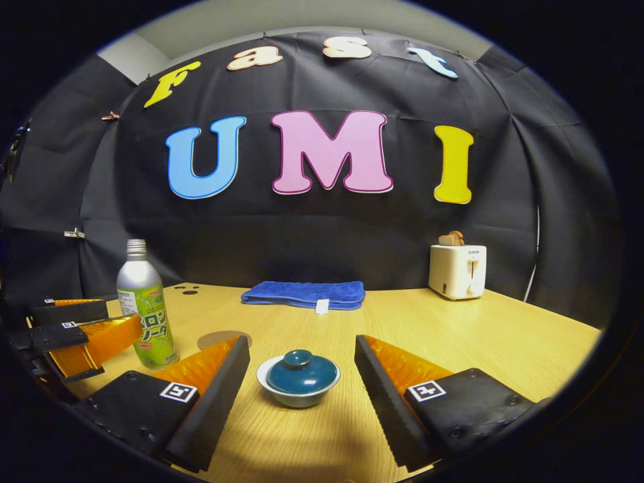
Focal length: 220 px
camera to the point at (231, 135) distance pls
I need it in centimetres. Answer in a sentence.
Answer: Relative to the camera, the point at (231, 135) sits at a depth of 58.3 centimetres.
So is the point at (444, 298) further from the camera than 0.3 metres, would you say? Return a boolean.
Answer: True
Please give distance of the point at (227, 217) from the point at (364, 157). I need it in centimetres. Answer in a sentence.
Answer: Going straight from the point at (227, 217) to the point at (364, 157) covers 49.3 centimetres.
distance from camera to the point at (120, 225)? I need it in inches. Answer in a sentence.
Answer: From the viewpoint of this photo, the point at (120, 225) is 23.4 inches away.
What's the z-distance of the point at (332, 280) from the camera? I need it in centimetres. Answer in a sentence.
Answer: The camera is separated from the point at (332, 280) by 71.8 centimetres.
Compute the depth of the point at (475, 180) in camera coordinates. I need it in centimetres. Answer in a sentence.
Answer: In this image, the depth of the point at (475, 180) is roughly 59.0 centimetres.
